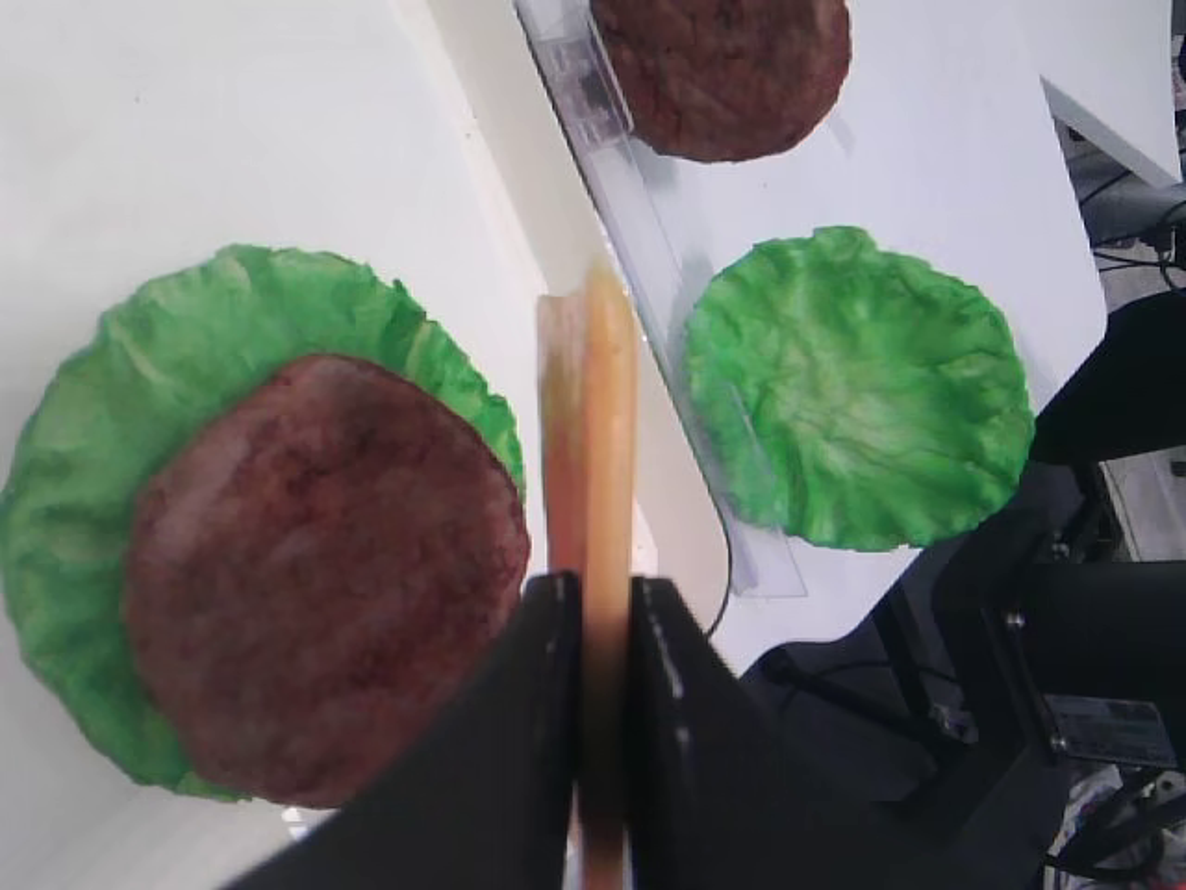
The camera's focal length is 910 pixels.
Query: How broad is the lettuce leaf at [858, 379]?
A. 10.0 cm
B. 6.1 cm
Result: A
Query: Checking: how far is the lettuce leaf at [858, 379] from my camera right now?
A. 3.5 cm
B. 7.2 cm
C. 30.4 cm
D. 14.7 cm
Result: C
